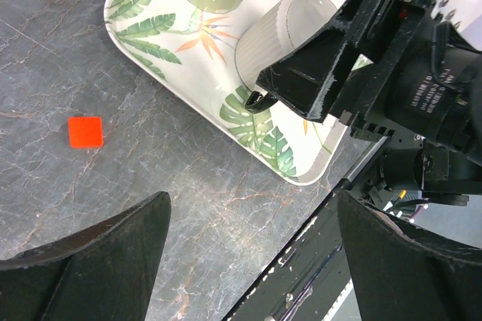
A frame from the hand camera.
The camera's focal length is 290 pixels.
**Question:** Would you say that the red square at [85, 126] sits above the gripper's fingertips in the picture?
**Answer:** yes

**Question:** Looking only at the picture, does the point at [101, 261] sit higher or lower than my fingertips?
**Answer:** lower

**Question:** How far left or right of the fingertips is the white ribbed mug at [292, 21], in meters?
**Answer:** right by 0.036 meters

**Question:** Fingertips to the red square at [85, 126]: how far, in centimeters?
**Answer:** 18.2 centimeters

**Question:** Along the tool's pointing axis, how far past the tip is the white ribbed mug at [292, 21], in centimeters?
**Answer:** 18.6 centimeters

